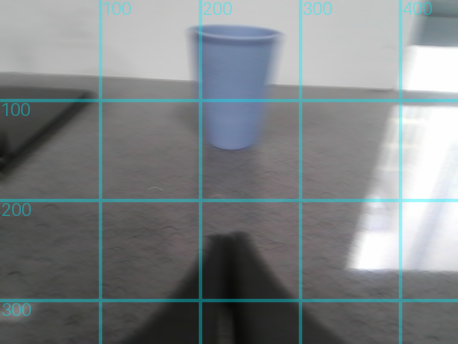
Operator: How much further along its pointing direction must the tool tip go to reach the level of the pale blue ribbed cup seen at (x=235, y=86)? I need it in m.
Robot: 0.204 metres
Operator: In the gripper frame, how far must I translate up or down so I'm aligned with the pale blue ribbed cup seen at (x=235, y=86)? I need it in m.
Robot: up 0.028 metres
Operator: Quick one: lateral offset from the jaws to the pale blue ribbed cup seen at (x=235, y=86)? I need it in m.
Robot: right 0.006 metres
